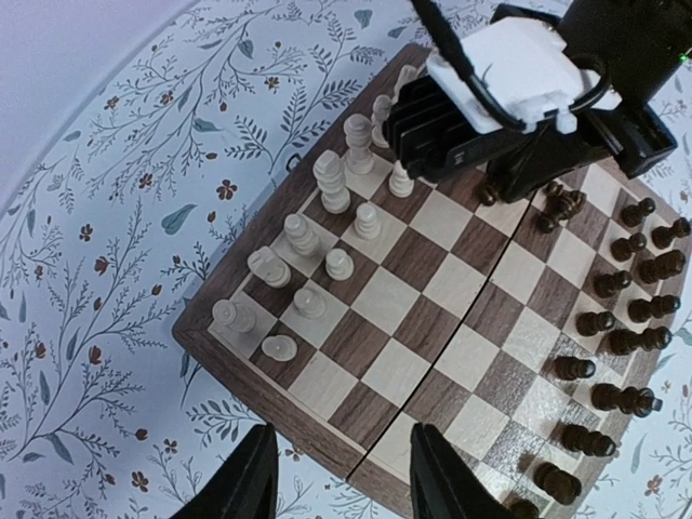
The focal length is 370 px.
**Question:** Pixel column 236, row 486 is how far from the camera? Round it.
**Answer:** The depth of pixel column 236, row 486 is 6 centimeters.

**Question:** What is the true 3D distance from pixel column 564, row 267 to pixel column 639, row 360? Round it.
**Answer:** distance from pixel column 564, row 267 to pixel column 639, row 360 is roughly 9 centimeters

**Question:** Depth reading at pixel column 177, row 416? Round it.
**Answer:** The picture puts pixel column 177, row 416 at a depth of 23 centimeters.

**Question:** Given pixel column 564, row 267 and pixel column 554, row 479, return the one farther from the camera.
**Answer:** When pixel column 564, row 267 and pixel column 554, row 479 are compared by camera distance, the farther is pixel column 564, row 267.

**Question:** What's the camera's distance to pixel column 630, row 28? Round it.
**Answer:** From the lens, pixel column 630, row 28 is about 9 centimeters away.

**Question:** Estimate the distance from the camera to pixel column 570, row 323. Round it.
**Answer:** Pixel column 570, row 323 lies at roughly 20 centimeters from the camera.

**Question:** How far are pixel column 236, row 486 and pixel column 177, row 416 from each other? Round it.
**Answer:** Pixel column 236, row 486 and pixel column 177, row 416 sit about 20 centimeters from each other.

